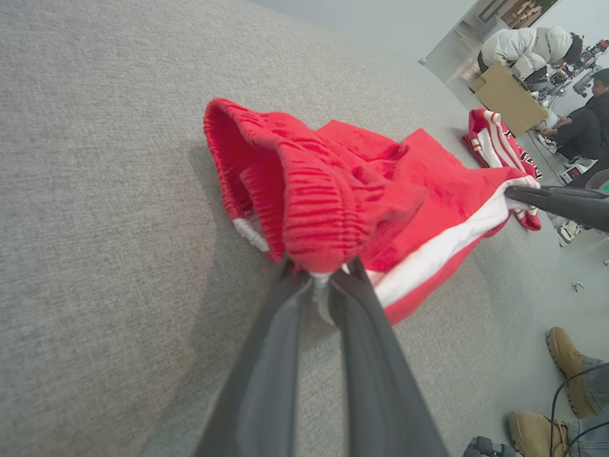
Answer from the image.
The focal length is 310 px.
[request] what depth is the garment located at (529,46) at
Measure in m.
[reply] 2.568 m
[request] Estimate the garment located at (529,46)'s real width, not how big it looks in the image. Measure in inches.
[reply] 15.9 in
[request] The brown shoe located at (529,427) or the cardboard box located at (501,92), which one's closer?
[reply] the brown shoe
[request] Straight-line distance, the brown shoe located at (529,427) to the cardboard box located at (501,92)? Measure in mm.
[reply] 2549 mm
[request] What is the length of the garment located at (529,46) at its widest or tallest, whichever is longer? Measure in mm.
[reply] 679 mm
